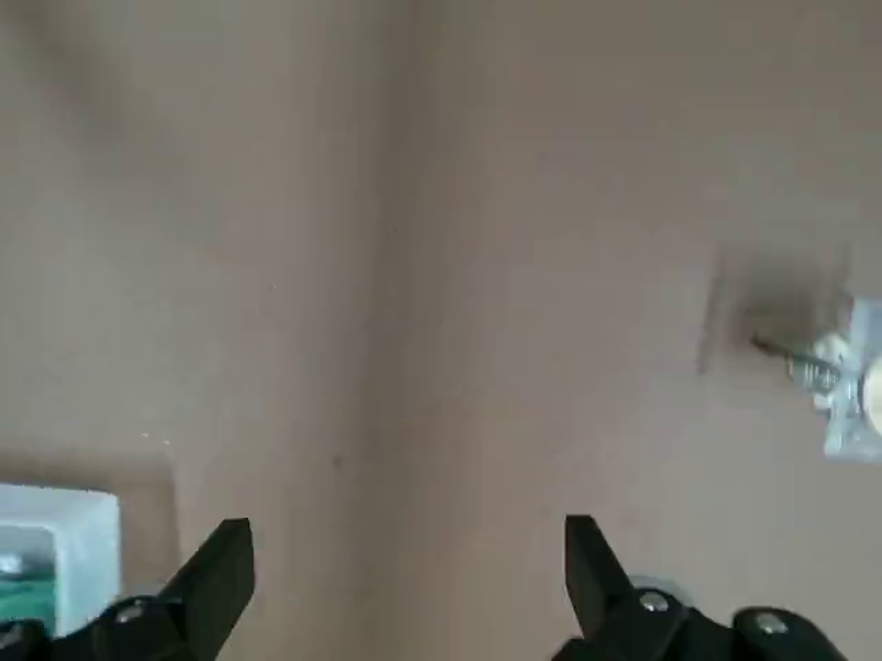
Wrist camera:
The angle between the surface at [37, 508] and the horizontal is 82°.
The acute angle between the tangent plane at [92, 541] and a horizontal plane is 84°.
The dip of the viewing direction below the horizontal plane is 80°.
